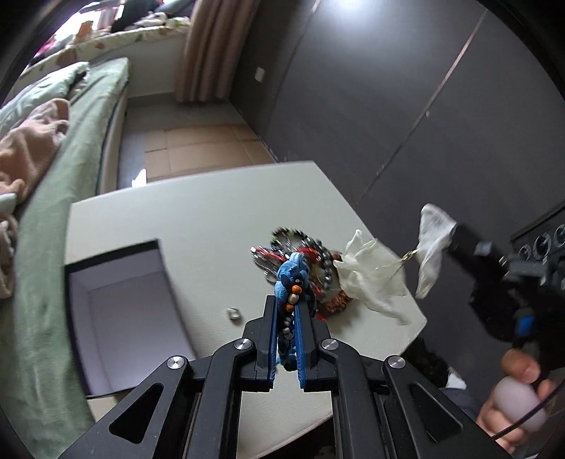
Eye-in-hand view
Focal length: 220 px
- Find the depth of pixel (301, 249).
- 24.1 cm.
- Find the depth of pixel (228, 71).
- 116.5 cm.
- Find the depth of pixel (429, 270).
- 11.1 cm.
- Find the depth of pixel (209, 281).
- 22.3 cm.
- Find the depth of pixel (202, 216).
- 26.4 cm.
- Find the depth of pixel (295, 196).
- 33.6 cm.
